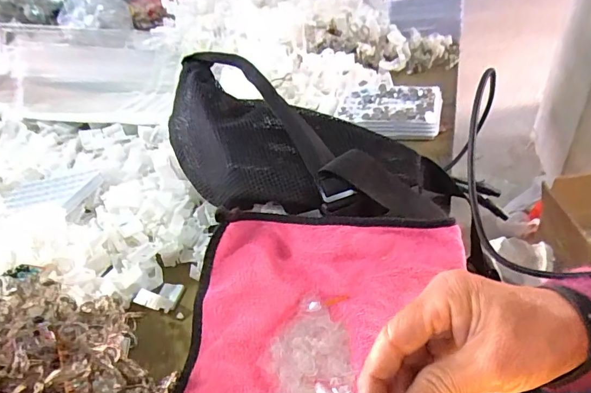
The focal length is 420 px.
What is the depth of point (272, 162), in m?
0.365
